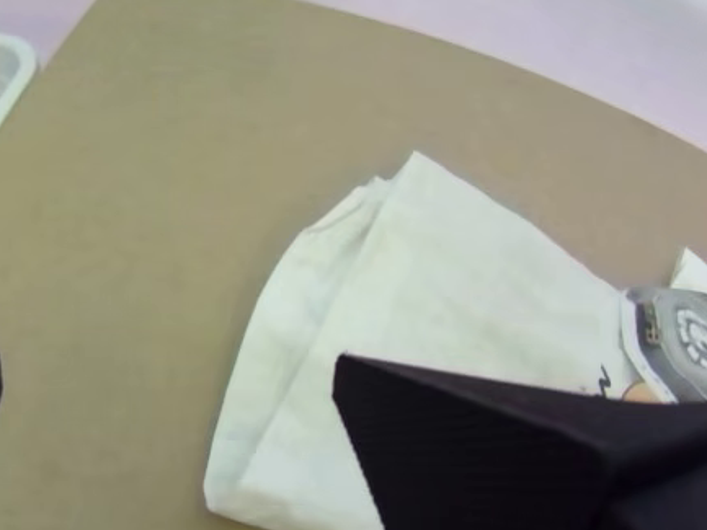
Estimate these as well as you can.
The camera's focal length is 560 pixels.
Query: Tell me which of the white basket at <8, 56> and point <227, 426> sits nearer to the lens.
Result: Point <227, 426>.
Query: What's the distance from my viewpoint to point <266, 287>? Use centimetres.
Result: Roughly 34.4 centimetres.
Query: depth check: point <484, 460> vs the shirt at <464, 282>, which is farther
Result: The shirt at <464, 282>.
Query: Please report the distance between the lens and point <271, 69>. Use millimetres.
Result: Roughly 456 millimetres.
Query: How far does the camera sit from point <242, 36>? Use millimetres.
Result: Roughly 469 millimetres.
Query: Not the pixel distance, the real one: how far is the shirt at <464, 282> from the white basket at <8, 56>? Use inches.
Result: Roughly 17.1 inches.
